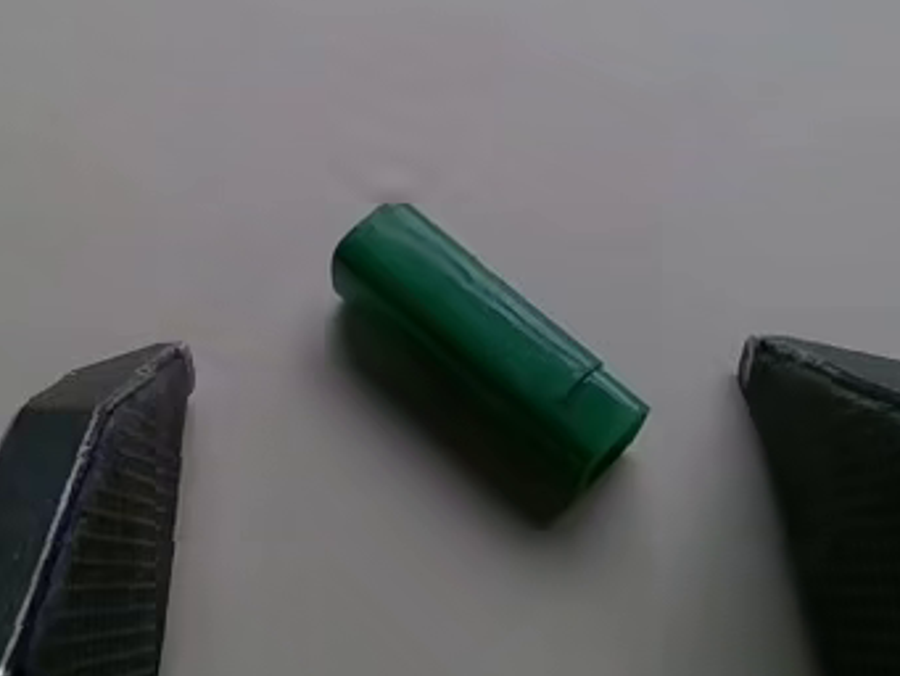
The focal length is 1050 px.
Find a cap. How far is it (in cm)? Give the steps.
Pixel: (484, 347)
Edges: (349, 229), (622, 454)
Span in pixels = √((622 − 349)² + (454 − 229)²) = 354 px
Physical span ≈ 3.2 cm
Depth = focal length × physical span ÷ span in pixels = 1050 × 3.2 ÷ 354 = 9.5 cm
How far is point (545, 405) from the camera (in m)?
0.090
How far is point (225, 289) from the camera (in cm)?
11.2
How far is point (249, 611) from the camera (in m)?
0.096
